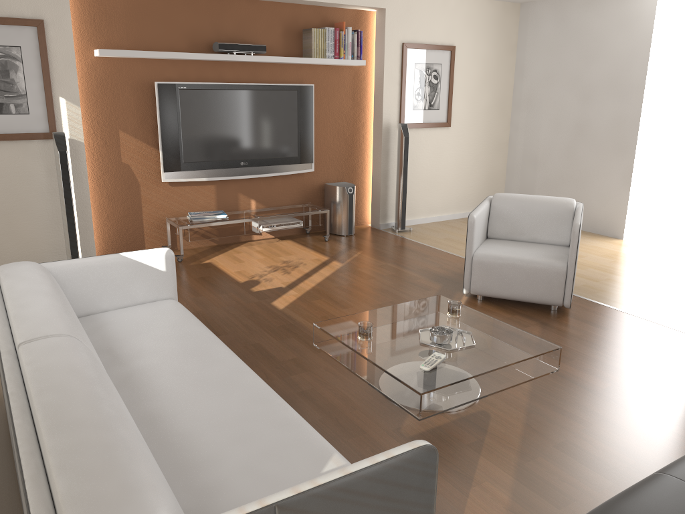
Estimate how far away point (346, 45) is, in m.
6.05
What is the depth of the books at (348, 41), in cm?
607.3
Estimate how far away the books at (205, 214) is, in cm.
554.7
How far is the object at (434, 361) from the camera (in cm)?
271.9
